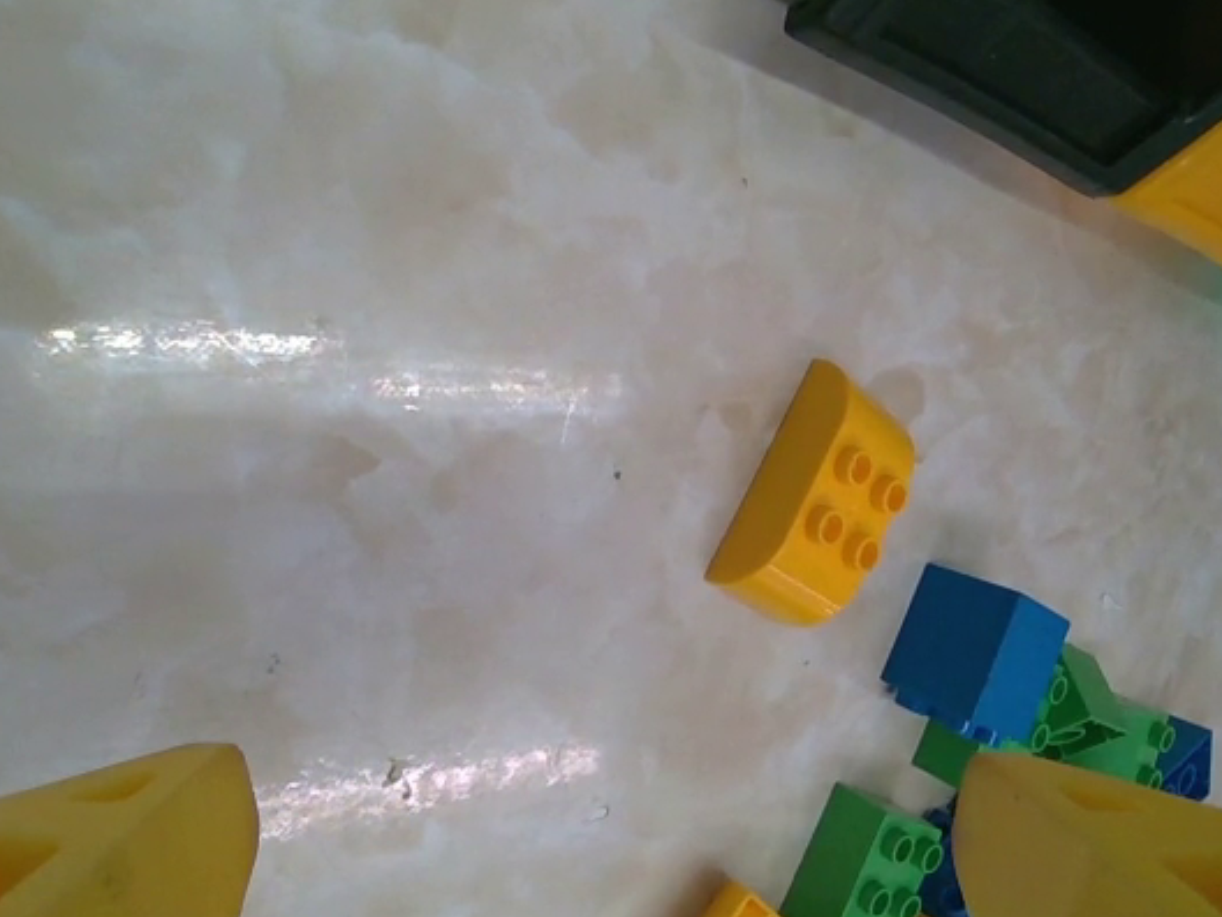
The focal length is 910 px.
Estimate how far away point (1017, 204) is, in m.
0.269
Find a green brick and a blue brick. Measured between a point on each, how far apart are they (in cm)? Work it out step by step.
Green brick: pixel (873, 885), depth ≈ 25.4 cm
Blue brick: pixel (975, 654), depth ≈ 25.4 cm
Difference across the image ≈ 7.1 cm
Depth difference = 25.4 - 25.4 = 0.0 cm
Total distance = sqrt(difference across the image^2 + depth difference^2) = sqrt(7.1^2 + 0.0^2) = 7.1 cm
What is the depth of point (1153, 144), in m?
0.224
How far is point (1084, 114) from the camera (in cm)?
21.5
